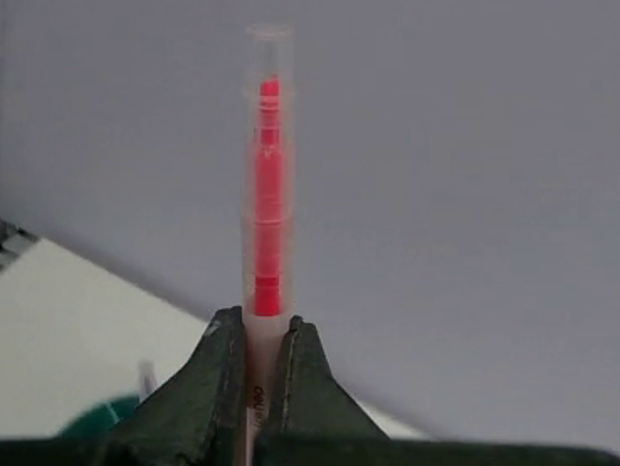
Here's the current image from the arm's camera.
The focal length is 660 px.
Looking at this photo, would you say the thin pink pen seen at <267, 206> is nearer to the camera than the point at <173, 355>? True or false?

True

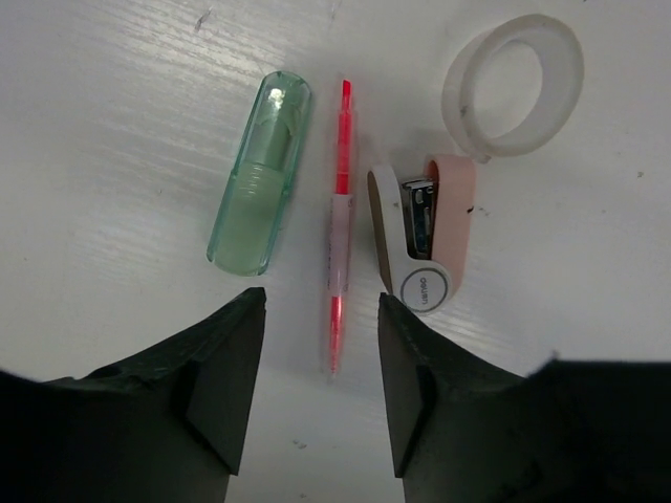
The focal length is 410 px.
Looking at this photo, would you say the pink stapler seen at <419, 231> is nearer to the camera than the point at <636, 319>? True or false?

True

